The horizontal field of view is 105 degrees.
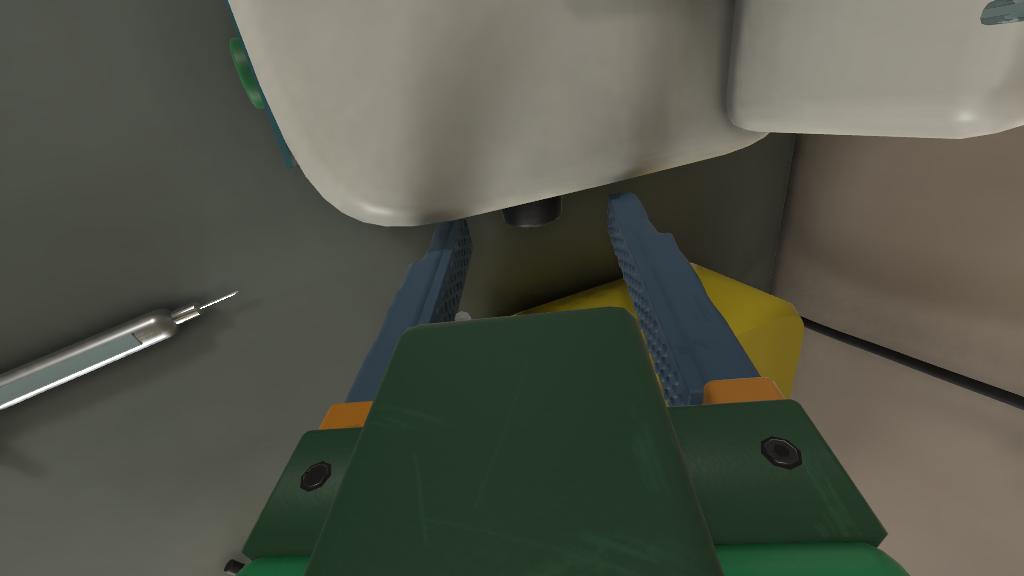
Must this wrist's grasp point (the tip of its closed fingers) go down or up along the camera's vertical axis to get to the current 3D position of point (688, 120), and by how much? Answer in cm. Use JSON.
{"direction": "up", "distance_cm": 3.2}

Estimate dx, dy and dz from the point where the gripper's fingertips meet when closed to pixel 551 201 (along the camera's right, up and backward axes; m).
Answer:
(0.005, 0.006, 0.011)

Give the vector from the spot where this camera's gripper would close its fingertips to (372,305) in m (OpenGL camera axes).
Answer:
(-0.081, -0.036, -0.035)

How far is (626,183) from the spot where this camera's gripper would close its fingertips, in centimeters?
9.2

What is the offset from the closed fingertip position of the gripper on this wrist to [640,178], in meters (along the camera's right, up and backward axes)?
(0.065, 0.037, -0.068)

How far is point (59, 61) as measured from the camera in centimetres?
13.1

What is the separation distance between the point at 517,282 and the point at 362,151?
13.3 cm

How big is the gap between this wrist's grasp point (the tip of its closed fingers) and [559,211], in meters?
0.01

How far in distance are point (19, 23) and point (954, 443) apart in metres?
0.47

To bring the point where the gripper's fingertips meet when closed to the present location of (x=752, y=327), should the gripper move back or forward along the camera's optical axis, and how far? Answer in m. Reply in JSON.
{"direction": "forward", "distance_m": 0.021}

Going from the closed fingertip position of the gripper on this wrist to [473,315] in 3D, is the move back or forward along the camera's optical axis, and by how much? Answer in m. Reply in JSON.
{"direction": "forward", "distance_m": 0.059}

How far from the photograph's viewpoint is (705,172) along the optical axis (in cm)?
25.1

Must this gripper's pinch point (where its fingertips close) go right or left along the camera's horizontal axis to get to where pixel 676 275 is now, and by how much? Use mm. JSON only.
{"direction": "right", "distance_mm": 33}

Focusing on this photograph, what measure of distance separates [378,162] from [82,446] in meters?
0.20

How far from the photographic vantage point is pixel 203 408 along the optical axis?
18.8 centimetres

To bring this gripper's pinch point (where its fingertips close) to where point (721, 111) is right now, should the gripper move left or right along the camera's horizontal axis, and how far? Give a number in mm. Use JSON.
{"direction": "right", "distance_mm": 66}

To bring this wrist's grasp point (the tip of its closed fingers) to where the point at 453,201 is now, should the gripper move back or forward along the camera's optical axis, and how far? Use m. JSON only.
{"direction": "back", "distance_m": 0.045}

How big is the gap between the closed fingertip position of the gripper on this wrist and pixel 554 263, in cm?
7.0

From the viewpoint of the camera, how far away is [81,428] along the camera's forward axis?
0.564ft

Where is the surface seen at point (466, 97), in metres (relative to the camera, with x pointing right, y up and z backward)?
(-0.013, 0.053, -0.112)
